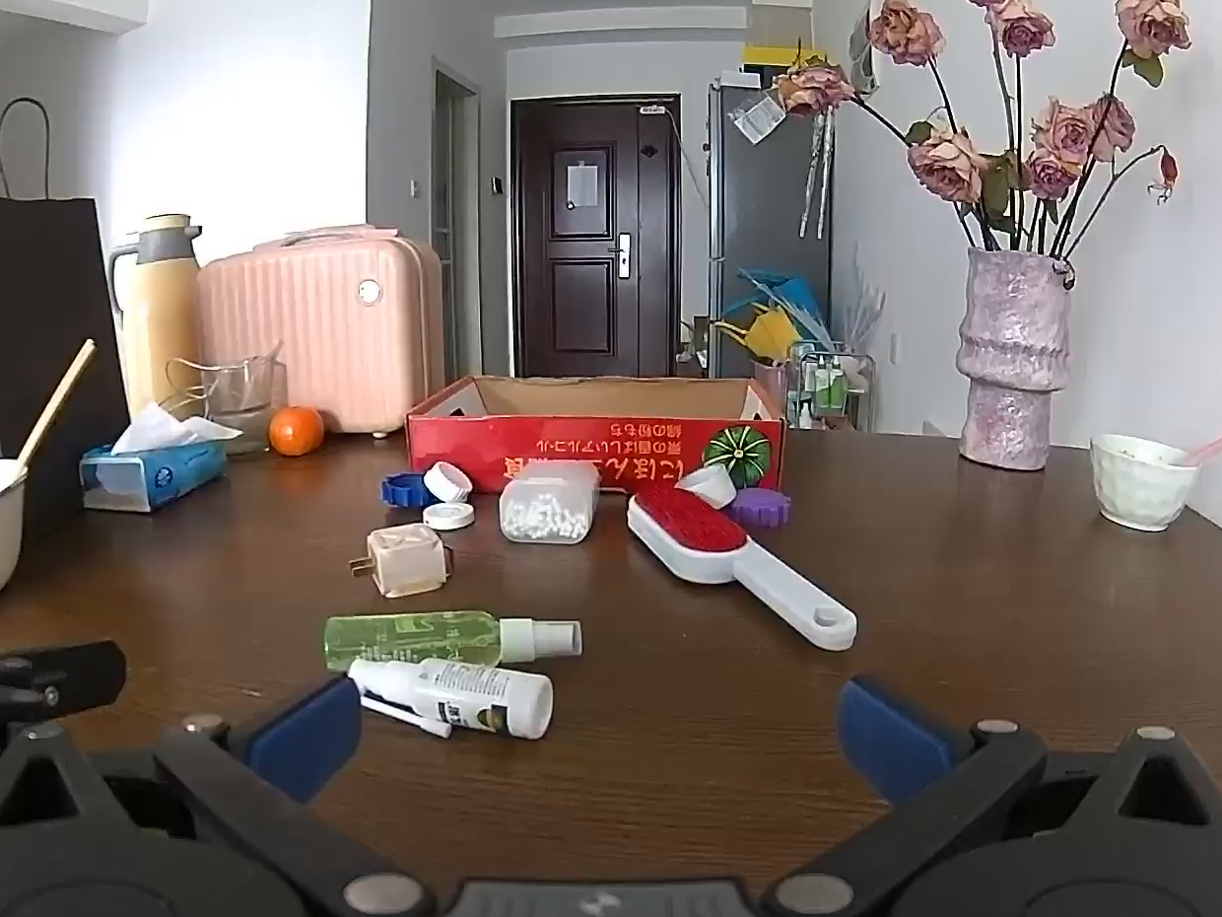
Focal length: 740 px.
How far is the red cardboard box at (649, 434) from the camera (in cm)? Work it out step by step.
Real size: about 32.6 cm
Endpoints: (407, 434), (782, 434)
Apparent size = 782 - 407 = 375 px
Distance from the camera = focal length * real size / apparent size = 740 * 32.6 / 375 = 64.3 cm
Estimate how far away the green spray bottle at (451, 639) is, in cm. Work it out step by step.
Real size: about 13.0 cm
Endpoints: (324, 644), (580, 634)
Apparent size = sqrt((580 - 324)^2 + (644 - 634)^2) = 256 px
Distance from the camera = focal length * real size / apparent size = 740 * 13.0 / 256 = 37.6 cm
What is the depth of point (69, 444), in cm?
58.7
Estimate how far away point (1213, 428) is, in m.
0.576
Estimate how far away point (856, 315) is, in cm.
257.6
